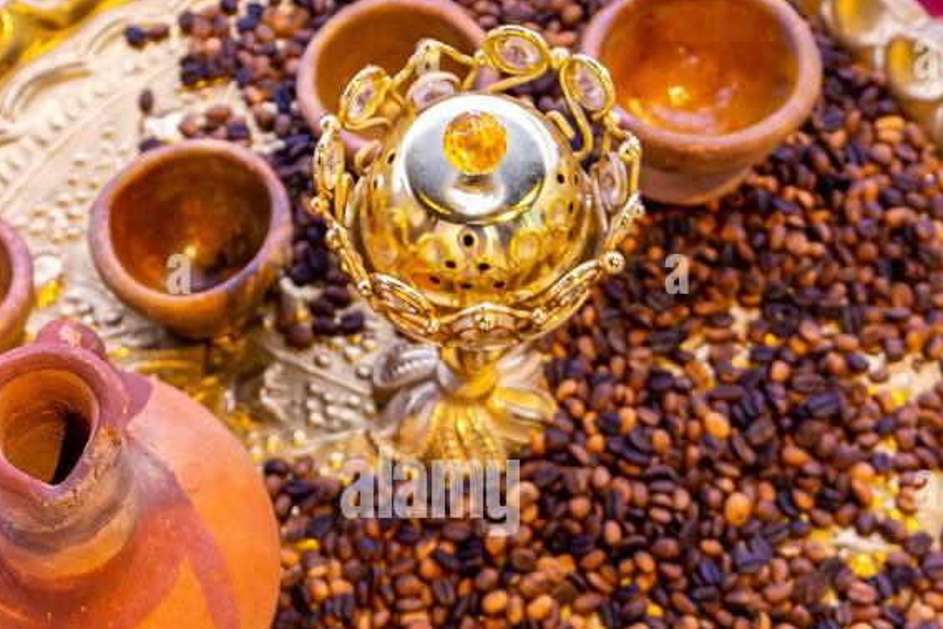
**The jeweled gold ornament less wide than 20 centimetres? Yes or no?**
Yes.

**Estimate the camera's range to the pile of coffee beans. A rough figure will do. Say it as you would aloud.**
Seventy-two centimetres.

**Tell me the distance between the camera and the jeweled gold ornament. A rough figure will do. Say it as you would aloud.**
Sixty-three centimetres.

